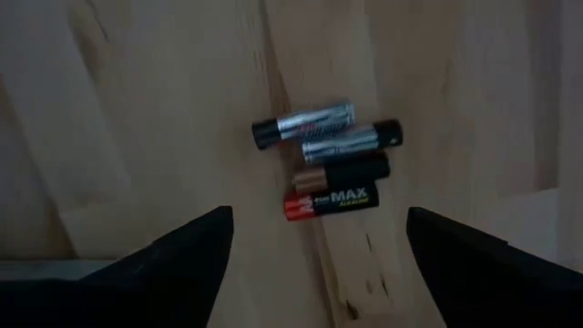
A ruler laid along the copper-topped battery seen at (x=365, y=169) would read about 4.7 cm.
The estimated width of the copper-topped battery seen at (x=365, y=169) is 1.2 cm.
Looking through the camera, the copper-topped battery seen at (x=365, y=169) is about 14.6 cm away.
